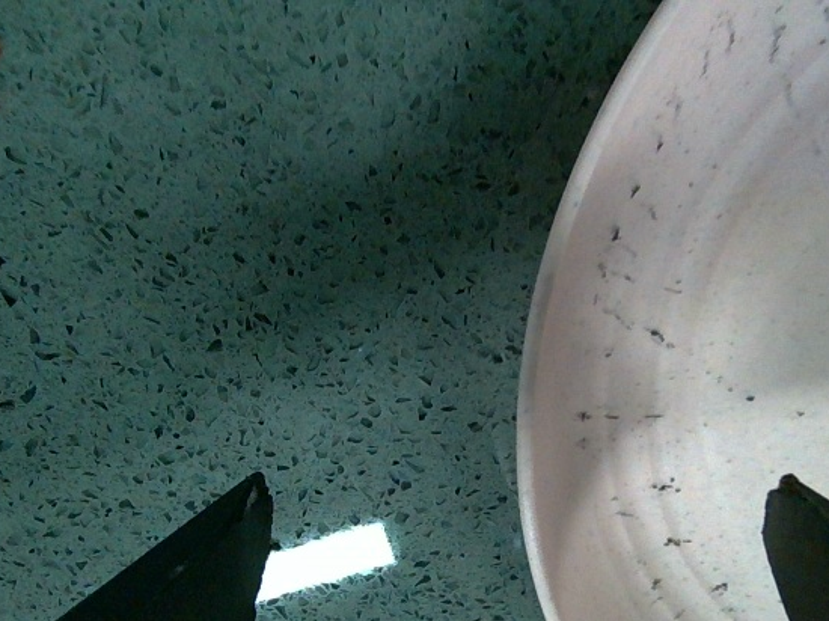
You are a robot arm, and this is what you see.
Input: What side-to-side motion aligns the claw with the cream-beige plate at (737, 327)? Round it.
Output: About 5 centimetres to the right.
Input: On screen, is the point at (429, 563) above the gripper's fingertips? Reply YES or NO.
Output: NO.
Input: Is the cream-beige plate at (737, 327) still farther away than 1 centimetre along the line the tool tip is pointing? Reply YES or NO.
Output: YES
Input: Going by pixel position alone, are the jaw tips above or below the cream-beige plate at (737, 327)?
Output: In the photo, the jaw tips are below the cream-beige plate at (737, 327).
